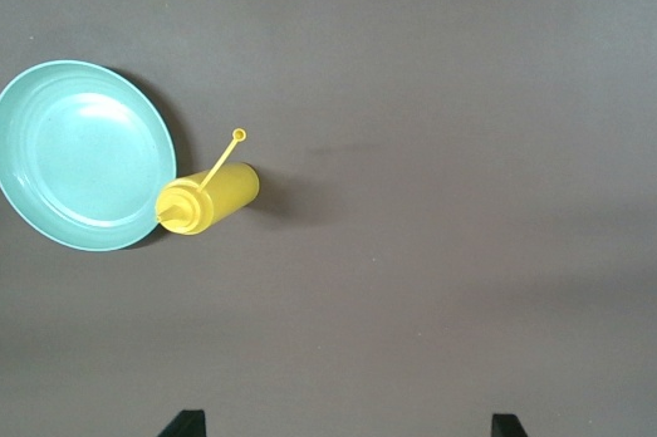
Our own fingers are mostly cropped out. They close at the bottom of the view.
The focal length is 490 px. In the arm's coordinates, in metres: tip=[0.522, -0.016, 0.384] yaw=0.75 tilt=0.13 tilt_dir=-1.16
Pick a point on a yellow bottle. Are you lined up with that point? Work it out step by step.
Yellow bottle: at (199, 200)
Where the gripper would land: (386, 218)
Error right in the image ≈ -0.148 m
Error up in the image ≈ 0.042 m
Image right, in the arm's axes = (cos(yaw), sin(yaw)) = (cos(0.75), sin(0.75)) = (0.732, 0.682)
Image up, in the arm's axes = (-sin(yaw), cos(yaw)) = (-0.682, 0.732)
Move = error right × image right + error up × image up = -0.148 × (0.732, 0.682) + 0.042 × (-0.682, 0.732) = (-0.137, -0.070) m
Goal = tip + move = (0.522, -0.016) + (-0.137, -0.070) = (0.385, -0.086) m
Distance to move = √((-0.137)² + (-0.070)²) = 0.154 m
Lined up (within 0.02 m)? 0.154 ≥ 0.02, so no
